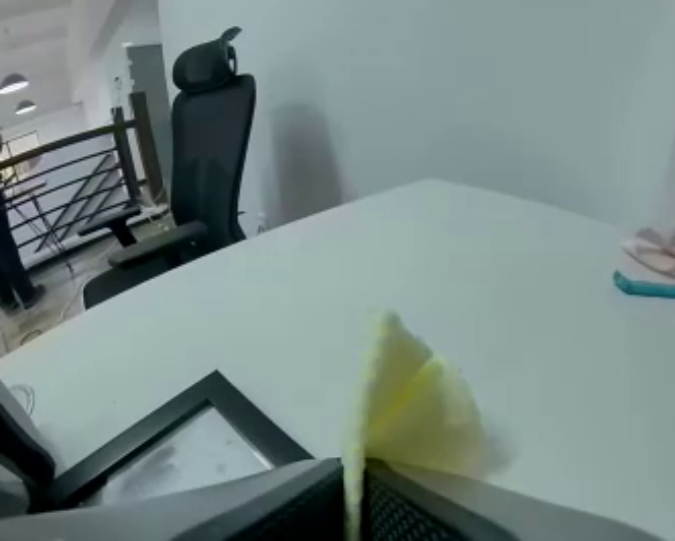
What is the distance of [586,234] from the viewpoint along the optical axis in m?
0.352

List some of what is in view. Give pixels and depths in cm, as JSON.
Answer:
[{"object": "cloth", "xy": [399, 407], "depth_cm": 10.6}]

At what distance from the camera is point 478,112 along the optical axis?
586 millimetres

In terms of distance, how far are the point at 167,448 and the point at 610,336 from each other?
300 mm

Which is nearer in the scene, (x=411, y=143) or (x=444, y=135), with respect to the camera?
(x=444, y=135)

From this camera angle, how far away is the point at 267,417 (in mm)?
135

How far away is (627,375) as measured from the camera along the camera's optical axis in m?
0.147

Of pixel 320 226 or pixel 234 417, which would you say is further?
pixel 320 226

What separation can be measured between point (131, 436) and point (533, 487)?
19.7 centimetres

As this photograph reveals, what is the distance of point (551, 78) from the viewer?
45.5 centimetres

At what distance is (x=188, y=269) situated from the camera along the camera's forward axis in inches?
12.04

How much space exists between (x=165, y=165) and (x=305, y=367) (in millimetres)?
3426

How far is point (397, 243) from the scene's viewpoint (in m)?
0.332

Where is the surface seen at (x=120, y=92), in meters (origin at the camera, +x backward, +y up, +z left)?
(-2.972, 2.106, 2.494)

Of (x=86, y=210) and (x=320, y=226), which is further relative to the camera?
(x=86, y=210)

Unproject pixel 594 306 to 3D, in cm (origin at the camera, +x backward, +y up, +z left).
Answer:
(-21.4, -2.5, -22.3)

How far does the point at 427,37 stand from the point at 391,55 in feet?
0.367

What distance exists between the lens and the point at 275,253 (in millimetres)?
323
